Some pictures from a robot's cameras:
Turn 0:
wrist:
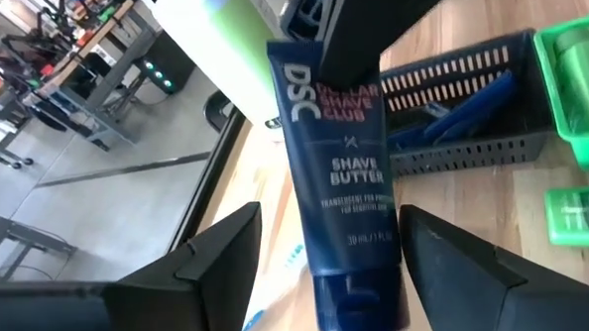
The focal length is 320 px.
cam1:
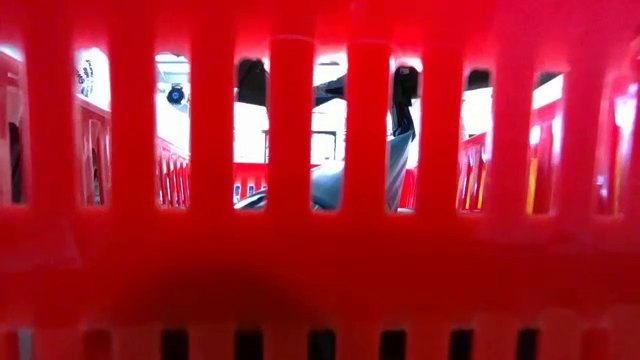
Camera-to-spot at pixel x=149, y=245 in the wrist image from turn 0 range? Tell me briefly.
Looks like 205.1 centimetres.
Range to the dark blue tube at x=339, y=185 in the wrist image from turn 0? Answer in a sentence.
I'd estimate 10.1 centimetres.
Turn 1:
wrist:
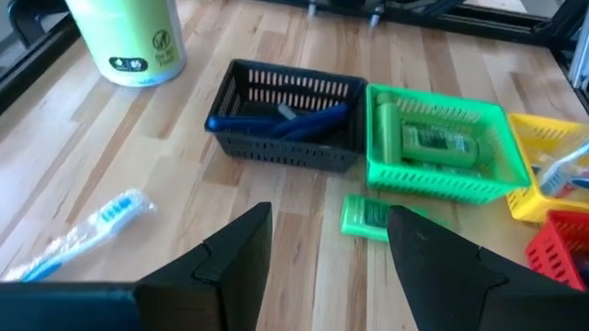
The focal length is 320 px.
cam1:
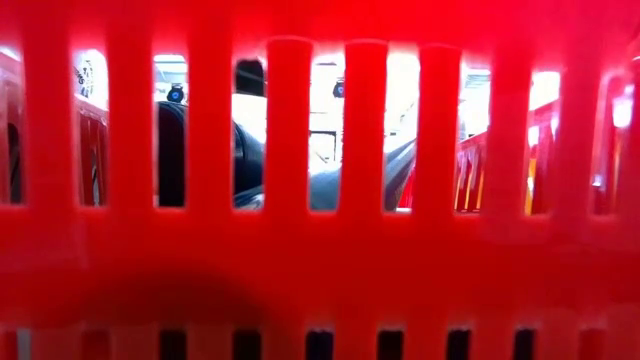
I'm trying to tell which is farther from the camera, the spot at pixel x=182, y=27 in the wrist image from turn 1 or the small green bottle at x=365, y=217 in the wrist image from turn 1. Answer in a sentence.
That's the spot at pixel x=182, y=27 in the wrist image from turn 1.
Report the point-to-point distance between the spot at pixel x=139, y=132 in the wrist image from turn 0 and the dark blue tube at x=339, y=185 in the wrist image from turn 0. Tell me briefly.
~357.3 centimetres
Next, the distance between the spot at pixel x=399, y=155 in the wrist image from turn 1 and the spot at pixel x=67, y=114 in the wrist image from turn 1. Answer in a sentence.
I get 37.2 centimetres.
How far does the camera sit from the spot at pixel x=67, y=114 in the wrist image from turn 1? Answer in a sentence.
It's roughly 37.3 centimetres from the lens.
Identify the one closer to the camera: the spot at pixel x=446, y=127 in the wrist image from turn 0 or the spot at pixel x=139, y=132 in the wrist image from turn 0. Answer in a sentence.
I'd say the spot at pixel x=446, y=127 in the wrist image from turn 0.
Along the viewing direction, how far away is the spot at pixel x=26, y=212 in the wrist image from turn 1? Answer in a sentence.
The depth is 29.9 centimetres.
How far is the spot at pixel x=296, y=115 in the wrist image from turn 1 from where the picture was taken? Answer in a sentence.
It's about 37.2 centimetres away.
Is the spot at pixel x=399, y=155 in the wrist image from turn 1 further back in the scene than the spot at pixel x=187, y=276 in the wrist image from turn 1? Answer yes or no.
Yes.
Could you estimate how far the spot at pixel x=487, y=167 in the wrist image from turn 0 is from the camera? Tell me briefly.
Somewhere near 27.0 centimetres.
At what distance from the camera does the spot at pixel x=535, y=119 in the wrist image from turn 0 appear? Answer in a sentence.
That's 25.5 centimetres.
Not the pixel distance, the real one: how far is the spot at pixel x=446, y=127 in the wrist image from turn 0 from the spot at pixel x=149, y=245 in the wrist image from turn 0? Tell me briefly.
Straight line: 213.0 centimetres.
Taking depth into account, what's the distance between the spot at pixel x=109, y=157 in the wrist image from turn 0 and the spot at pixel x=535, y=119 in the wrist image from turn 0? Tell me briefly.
Around 367.9 centimetres, point to point.
